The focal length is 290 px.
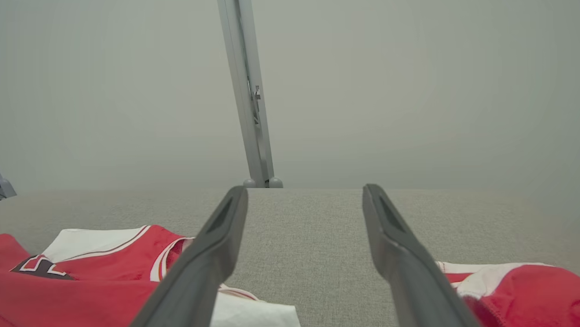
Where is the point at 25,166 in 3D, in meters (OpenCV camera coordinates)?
(-0.925, 0.011, 1.003)

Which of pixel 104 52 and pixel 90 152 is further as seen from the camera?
pixel 90 152

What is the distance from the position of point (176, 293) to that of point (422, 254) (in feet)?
0.199

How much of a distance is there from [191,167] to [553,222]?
0.828m

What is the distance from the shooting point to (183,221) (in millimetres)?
427

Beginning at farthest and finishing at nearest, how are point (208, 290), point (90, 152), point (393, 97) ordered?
point (90, 152)
point (393, 97)
point (208, 290)

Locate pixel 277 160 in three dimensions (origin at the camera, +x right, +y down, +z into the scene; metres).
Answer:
(-0.037, -0.008, 0.808)

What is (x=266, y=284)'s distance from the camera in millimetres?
299

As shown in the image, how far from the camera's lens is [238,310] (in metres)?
0.221

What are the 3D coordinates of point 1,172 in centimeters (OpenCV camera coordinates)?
(-105.7, 3.3, 104.2)

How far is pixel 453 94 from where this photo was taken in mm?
640

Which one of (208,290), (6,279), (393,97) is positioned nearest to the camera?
(208,290)

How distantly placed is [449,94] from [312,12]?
36.2 cm

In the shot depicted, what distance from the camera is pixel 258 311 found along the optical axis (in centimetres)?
21.7

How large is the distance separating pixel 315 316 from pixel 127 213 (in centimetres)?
36.3

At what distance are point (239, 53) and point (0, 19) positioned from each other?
0.693 meters

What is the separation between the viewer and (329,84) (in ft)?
2.261

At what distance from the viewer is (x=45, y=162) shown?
97.5cm

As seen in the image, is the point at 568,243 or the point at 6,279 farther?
the point at 568,243

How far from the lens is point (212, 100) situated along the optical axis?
75.9cm

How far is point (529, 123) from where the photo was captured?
62.8 cm

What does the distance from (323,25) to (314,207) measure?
424mm
